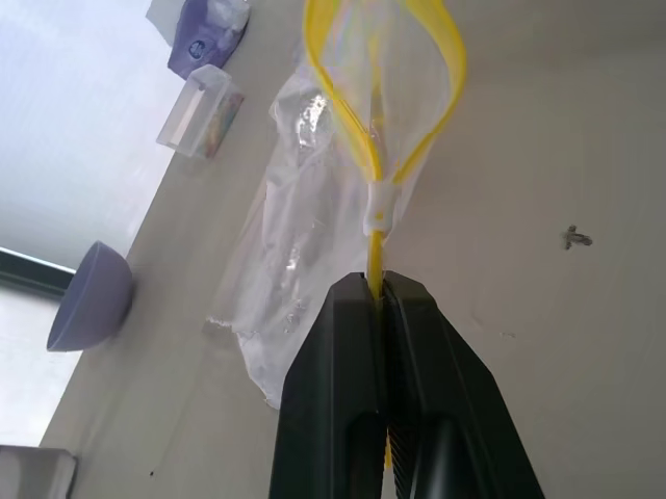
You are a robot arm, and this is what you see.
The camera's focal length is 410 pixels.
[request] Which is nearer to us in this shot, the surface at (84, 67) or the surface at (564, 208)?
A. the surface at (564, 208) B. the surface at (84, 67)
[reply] A. the surface at (564, 208)
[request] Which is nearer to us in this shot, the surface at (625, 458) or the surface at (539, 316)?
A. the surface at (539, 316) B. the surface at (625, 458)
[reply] B. the surface at (625, 458)
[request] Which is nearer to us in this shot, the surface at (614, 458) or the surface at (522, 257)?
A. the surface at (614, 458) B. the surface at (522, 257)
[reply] A. the surface at (614, 458)
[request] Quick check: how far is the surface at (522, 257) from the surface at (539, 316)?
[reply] 2.1 cm
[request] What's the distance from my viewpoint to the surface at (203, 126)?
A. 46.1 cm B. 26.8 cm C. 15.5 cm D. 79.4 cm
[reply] A. 46.1 cm
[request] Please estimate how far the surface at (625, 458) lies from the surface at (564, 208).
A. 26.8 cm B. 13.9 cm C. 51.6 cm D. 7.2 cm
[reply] D. 7.2 cm
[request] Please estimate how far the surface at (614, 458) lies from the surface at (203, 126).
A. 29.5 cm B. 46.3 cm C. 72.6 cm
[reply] B. 46.3 cm
